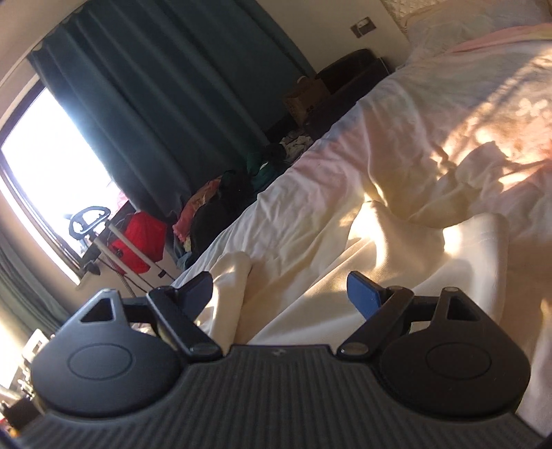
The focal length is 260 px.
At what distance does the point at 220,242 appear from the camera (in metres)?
0.64

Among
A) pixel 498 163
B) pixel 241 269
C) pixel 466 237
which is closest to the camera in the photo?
pixel 466 237

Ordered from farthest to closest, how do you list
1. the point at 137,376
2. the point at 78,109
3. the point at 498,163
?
the point at 78,109, the point at 498,163, the point at 137,376

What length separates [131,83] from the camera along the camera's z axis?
1238mm

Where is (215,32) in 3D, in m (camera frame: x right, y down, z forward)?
(-0.438, -1.237, 1.325)

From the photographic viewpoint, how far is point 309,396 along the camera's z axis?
0.04 meters

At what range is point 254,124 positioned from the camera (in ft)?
4.90

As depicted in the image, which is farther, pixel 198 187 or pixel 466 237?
pixel 198 187

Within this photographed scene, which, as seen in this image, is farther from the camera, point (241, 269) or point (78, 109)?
point (78, 109)

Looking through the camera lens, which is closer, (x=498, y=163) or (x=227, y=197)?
(x=498, y=163)

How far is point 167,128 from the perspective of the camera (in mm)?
1370

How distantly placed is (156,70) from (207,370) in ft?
5.71

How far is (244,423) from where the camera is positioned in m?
0.04

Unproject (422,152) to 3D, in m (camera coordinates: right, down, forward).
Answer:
(0.239, -0.115, 0.379)

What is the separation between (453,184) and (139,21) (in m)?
1.97

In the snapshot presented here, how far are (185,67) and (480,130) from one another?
63.01 inches

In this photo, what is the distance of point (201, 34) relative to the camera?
130.2 centimetres

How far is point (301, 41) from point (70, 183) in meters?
1.87

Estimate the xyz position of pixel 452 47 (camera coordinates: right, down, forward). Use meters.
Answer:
(0.558, -0.567, 0.556)

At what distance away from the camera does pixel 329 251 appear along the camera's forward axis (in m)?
0.37

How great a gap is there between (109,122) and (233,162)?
0.85m

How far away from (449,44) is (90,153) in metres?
2.03

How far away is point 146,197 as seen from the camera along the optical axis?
138.4 centimetres
